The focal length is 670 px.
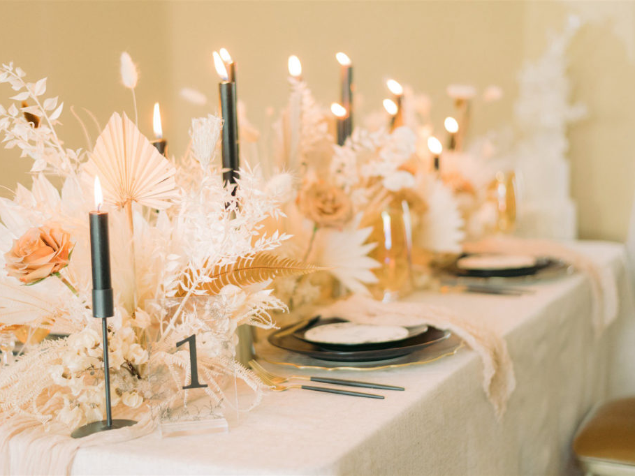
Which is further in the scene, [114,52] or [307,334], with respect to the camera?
[114,52]

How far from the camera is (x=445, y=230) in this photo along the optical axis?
1.75 meters

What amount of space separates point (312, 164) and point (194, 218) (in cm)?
55

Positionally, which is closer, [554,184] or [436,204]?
[436,204]

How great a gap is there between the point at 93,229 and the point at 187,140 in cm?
120

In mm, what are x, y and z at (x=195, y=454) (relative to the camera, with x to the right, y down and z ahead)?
(-138, 245, 758)

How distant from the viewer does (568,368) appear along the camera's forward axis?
170cm

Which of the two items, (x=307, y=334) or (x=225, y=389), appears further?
(x=307, y=334)

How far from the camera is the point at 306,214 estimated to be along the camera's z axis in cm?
133

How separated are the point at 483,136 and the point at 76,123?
2164 millimetres

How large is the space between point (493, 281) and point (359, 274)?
56cm

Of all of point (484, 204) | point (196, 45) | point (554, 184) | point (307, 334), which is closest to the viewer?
point (307, 334)

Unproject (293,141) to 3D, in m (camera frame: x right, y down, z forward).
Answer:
(-0.05, -0.19, 1.31)

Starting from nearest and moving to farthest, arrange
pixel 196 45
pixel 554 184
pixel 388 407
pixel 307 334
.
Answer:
pixel 388 407
pixel 307 334
pixel 196 45
pixel 554 184

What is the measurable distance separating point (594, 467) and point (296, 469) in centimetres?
108

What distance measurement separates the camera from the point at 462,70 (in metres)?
3.02

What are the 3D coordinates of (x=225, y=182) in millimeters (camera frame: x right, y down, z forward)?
(-145, -88, 1059)

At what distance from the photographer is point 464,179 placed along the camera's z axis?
83.8 inches

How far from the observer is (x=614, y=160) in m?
2.87

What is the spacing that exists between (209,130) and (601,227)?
2454mm

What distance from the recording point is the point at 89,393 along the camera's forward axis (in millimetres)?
841

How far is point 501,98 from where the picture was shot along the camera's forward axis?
122 inches

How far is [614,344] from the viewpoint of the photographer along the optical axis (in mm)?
2330
